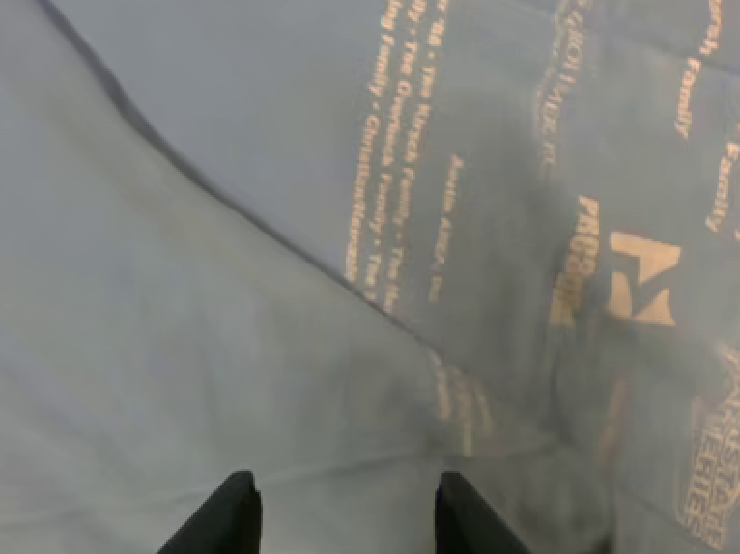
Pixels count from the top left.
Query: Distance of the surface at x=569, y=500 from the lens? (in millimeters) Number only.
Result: 285
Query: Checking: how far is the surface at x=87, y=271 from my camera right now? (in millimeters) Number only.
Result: 202
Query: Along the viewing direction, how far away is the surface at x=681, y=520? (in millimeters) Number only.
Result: 307
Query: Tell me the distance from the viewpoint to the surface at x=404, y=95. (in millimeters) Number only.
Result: 223
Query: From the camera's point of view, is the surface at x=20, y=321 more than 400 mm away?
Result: Nope
